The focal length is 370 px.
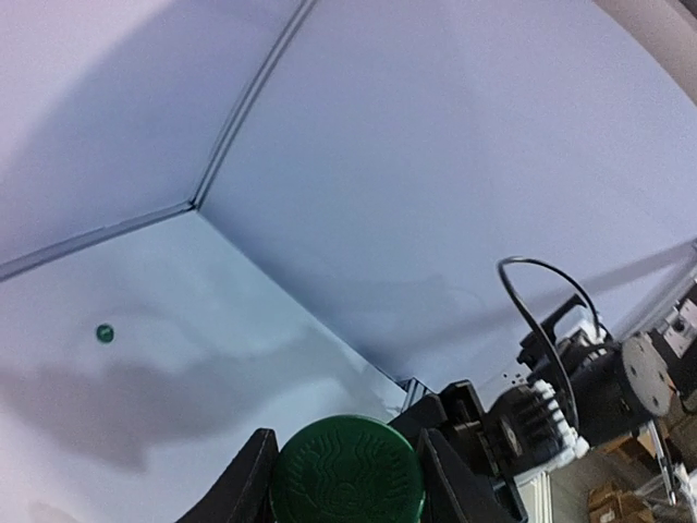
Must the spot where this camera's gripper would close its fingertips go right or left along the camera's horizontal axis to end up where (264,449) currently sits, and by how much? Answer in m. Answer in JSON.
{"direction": "left", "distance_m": 0.020}

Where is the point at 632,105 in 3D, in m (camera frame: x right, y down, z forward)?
(0.570, -0.300, 0.543)

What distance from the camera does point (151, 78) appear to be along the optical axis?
518 millimetres

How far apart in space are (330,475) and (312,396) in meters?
0.640

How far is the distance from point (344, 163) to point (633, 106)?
2.077ft

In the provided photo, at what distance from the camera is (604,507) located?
2.009 metres

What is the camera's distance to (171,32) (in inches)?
18.75

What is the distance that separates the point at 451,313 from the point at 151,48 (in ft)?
2.590

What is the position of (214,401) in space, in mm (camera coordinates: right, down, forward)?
(-215, 236, 546)

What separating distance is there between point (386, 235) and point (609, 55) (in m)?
0.623

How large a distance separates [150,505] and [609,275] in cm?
91.9

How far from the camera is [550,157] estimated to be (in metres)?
0.640

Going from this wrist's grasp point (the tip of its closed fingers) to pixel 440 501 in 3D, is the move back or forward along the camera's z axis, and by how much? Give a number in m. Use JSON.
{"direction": "back", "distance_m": 0.020}

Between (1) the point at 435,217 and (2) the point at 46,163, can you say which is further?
(1) the point at 435,217

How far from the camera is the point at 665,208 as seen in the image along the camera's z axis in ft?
1.882

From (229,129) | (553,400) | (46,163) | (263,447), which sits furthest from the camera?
(229,129)

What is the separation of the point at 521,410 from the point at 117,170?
28.45 inches

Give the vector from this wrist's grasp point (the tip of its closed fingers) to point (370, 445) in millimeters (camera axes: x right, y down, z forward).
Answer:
(6, -7, -10)

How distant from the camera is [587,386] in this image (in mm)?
186

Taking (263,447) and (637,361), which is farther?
(637,361)

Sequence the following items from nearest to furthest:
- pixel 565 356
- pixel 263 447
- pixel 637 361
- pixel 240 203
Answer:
pixel 263 447 < pixel 637 361 < pixel 565 356 < pixel 240 203

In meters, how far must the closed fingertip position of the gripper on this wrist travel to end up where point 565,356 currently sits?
0.248

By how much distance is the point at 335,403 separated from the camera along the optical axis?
27.52 inches

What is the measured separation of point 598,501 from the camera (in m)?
2.108

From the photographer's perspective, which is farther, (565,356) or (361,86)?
(361,86)

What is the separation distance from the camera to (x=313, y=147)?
2.629 ft

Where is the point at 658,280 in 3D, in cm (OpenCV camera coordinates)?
(69.4, 5.4, 62.0)
